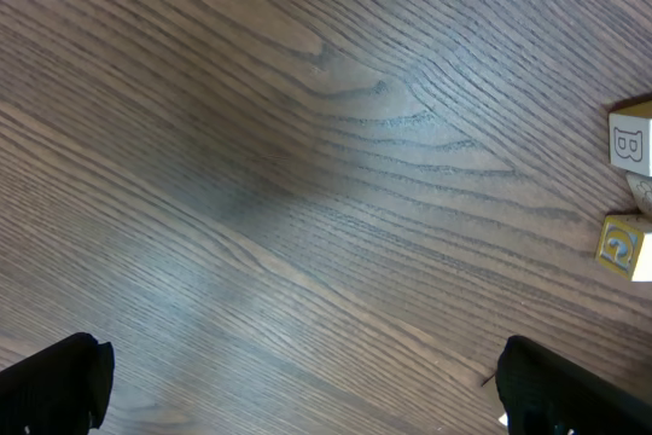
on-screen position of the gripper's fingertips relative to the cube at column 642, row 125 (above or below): below
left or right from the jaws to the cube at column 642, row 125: right
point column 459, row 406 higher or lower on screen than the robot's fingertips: lower
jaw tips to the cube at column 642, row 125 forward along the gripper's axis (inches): 4.8
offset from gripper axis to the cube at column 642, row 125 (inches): right: 6.9 / up: 1.2
